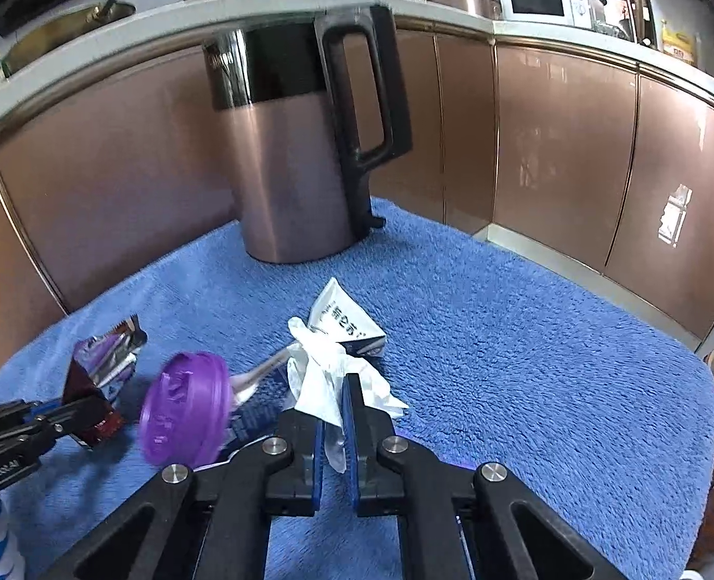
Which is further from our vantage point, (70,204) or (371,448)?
(70,204)

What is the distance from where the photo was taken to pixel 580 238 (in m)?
0.819

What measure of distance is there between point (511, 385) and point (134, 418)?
0.883 ft

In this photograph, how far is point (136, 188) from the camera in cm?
35.0

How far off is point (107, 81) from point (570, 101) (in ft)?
3.324

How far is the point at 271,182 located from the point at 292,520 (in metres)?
0.265

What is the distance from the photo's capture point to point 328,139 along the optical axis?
263mm

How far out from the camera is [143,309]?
0.285 meters

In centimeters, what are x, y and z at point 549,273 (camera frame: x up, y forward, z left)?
(1.7, 26.6, -18.4)

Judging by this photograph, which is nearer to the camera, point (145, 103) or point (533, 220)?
point (145, 103)

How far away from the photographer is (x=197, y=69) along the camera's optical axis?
1.072ft

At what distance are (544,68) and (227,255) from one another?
0.939 metres

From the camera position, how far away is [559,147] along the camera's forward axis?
2.398ft

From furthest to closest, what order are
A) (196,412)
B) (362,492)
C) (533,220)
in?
(533,220) > (196,412) > (362,492)

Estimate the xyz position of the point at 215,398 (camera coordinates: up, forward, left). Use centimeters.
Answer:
(-5.5, 14.4, 7.1)

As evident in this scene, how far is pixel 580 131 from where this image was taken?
65.0 centimetres

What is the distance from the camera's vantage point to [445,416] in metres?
0.175

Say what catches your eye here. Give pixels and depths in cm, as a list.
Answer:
- white plastic wad [332,376]: 11.4 cm
